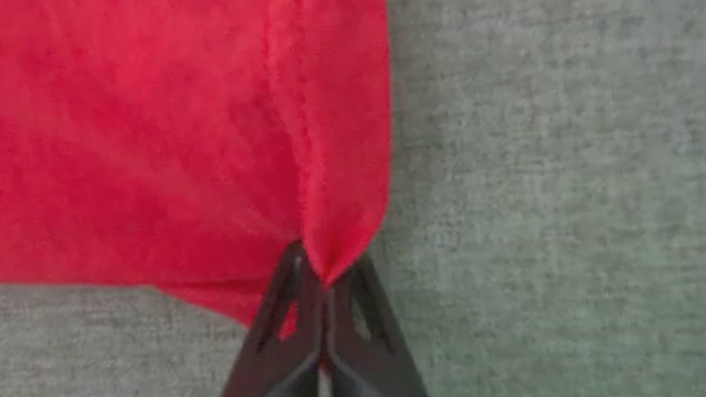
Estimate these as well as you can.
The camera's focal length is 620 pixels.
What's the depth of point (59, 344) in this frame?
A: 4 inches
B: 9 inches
A: 4 inches
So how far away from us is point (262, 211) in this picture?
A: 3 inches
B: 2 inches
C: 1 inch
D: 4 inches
D: 4 inches
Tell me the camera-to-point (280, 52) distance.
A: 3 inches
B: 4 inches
B: 4 inches
